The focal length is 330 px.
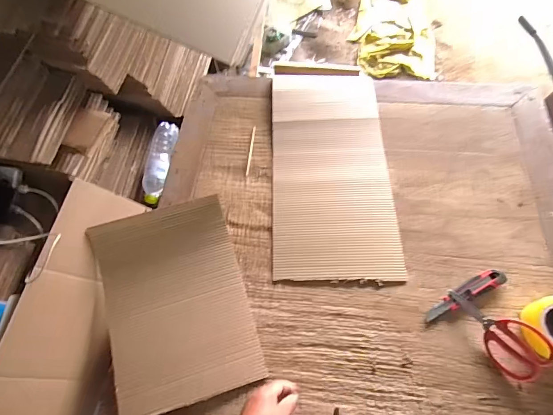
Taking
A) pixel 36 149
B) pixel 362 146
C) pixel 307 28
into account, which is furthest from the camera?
pixel 307 28

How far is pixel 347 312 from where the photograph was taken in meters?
0.692

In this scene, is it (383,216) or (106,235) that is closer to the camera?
(106,235)

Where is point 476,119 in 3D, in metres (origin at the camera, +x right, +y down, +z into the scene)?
(0.516, -0.227, 0.856)

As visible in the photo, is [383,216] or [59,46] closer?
[59,46]

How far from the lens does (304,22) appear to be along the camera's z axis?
175.9 centimetres

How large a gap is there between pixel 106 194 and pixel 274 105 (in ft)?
1.582

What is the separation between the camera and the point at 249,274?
0.739m

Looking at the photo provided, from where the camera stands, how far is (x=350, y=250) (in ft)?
2.467

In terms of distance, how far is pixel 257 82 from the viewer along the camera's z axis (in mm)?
958

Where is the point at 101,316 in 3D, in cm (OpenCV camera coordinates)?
(-36.7, 22.9, 69.8)

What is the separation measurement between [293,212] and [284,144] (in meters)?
0.193

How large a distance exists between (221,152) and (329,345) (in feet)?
1.759

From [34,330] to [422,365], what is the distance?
2.417 feet

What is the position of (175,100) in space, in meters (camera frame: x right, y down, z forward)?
(-0.275, -0.291, 0.901)

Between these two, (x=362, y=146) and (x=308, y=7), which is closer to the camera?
(x=362, y=146)

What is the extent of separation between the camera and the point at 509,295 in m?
0.674

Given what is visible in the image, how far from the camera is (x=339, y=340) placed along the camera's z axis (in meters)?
0.673

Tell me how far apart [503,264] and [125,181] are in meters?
0.885

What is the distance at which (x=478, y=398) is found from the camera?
60.8 cm

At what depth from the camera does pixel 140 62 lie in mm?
764

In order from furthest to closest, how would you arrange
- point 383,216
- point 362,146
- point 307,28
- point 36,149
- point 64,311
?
point 307,28
point 362,146
point 383,216
point 64,311
point 36,149

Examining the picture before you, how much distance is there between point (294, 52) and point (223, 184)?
3.833ft
